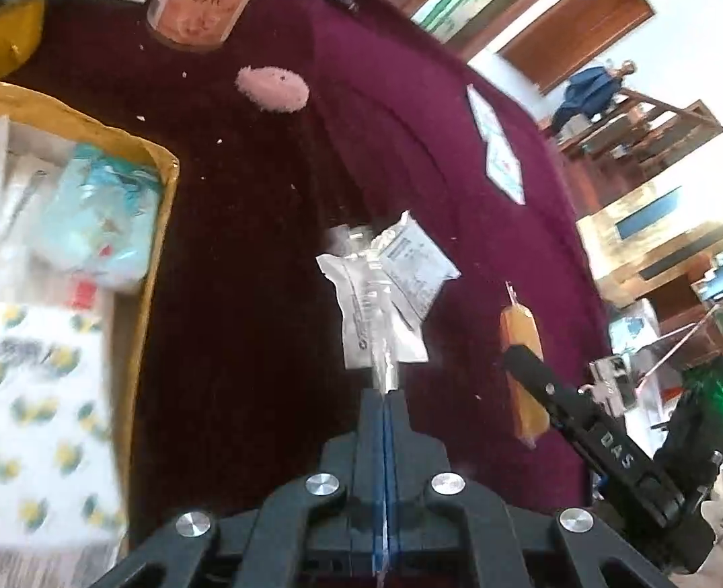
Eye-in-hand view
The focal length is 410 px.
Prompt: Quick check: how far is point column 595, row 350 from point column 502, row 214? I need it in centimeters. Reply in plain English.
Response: As the crow flies, point column 595, row 350 to point column 502, row 214 is 22.4cm.

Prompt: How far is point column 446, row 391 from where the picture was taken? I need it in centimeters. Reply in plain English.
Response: Relative to the camera, point column 446, row 391 sits at a depth of 29.1cm.

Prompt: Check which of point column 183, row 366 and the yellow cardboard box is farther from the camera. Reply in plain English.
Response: Seen from the camera, of point column 183, row 366 and the yellow cardboard box the further one is point column 183, row 366.

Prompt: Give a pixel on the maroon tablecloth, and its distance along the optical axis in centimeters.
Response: column 316, row 112, 33.9cm

